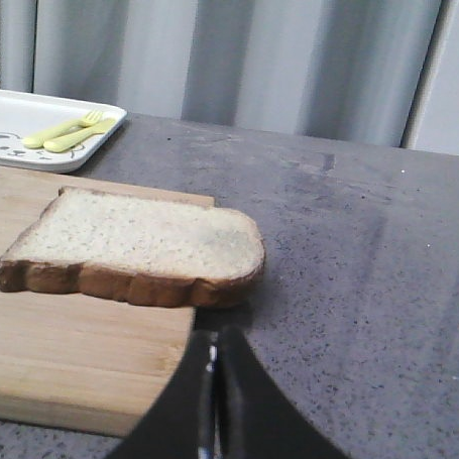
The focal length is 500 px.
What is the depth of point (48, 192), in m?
0.38
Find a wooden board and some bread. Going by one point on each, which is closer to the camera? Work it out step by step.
Wooden board: at (81, 362), depth ≈ 21.4 cm
Bread: at (121, 247), depth ≈ 27.9 cm
Comparison: 21.4 < 27.9
Closer to the camera: wooden board
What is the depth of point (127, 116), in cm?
70.3
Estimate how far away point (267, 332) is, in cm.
27.7
